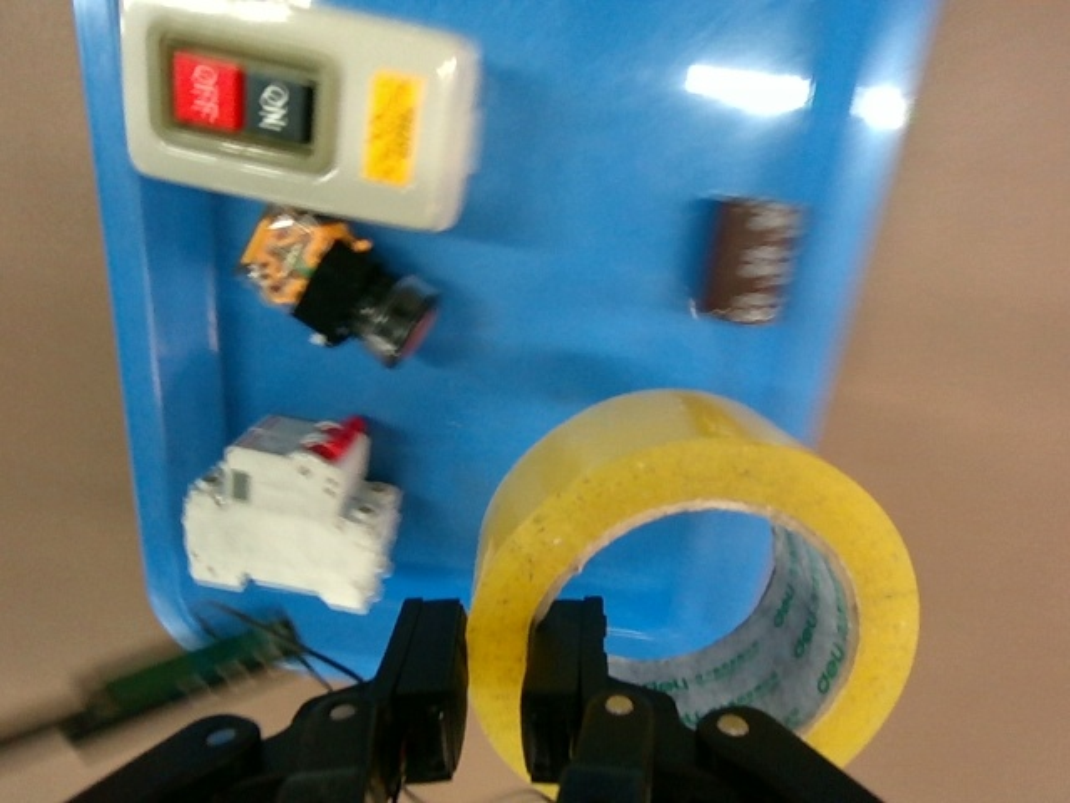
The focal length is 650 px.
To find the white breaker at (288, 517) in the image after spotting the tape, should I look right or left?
left
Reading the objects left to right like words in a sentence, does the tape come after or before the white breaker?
after
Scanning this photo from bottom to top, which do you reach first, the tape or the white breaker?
the tape
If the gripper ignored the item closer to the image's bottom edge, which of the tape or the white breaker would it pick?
the white breaker
